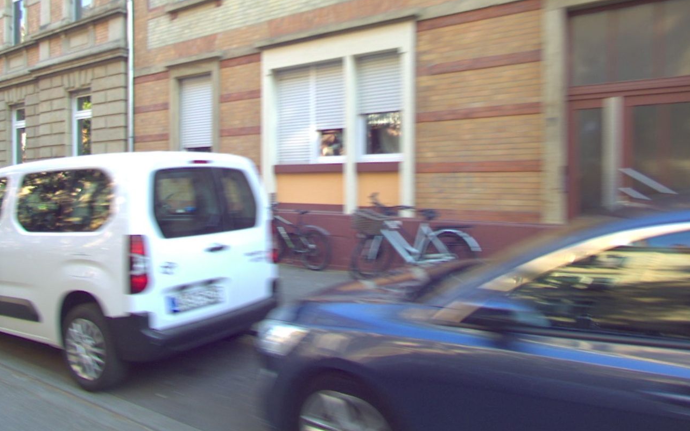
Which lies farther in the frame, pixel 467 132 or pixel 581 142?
pixel 467 132

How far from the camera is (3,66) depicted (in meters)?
15.0

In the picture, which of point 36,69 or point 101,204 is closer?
point 101,204

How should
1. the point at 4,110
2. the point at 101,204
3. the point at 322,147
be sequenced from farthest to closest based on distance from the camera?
the point at 4,110, the point at 322,147, the point at 101,204

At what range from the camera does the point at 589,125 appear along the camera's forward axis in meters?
7.16

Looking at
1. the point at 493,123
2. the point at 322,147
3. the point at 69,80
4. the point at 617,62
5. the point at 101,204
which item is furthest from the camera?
the point at 69,80

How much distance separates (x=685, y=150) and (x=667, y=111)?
485 mm

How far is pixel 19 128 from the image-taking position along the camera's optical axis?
49.3 ft

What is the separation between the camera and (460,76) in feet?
25.4

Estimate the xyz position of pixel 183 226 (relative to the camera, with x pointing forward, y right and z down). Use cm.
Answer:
(390, -121, 8)

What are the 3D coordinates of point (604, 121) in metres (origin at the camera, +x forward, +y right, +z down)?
(7.06, 3.17, -1.14)

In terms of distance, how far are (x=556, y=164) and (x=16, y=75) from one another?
1452cm

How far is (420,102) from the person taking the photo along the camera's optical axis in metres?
8.08

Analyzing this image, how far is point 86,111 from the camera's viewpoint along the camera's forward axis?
558 inches

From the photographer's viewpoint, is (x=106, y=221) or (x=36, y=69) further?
(x=36, y=69)

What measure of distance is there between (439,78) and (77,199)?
18.2 ft

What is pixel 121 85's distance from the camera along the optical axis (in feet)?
38.4

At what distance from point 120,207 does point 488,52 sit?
564 cm

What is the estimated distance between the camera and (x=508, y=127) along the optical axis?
293 inches

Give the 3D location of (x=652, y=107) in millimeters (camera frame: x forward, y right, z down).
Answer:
(6780, 3569, -1242)

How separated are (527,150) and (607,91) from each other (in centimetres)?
111

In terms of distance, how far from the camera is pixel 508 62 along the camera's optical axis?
7416 millimetres

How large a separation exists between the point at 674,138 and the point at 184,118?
8.42 meters
